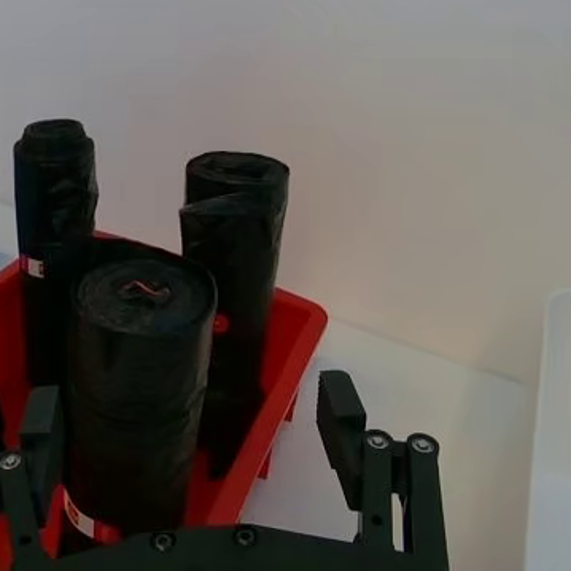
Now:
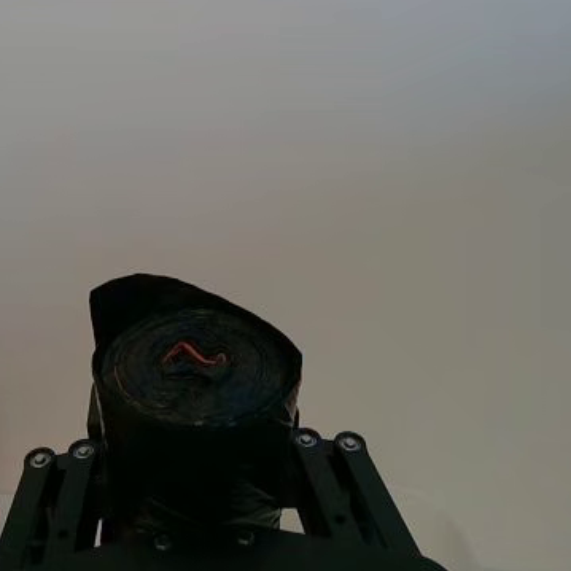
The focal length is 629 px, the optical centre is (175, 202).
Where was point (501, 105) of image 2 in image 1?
out of view
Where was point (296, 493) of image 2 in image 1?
on the gripper
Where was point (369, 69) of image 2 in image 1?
out of view
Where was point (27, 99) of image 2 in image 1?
out of view
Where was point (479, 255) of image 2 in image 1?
out of view
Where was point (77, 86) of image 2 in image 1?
out of view
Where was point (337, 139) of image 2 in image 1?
out of view
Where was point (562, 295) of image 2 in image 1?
out of view
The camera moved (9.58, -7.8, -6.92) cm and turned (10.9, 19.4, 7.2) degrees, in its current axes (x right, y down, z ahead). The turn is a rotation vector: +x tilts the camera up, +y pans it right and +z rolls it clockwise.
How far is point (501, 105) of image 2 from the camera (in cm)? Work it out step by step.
Match in image 1: out of view, so can't triangulate
Depth by eye ≈ 40.0 cm
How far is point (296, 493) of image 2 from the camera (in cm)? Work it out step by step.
Match in image 1: it moves with the camera, so can't triangulate
Depth by eye ≈ 13.6 cm
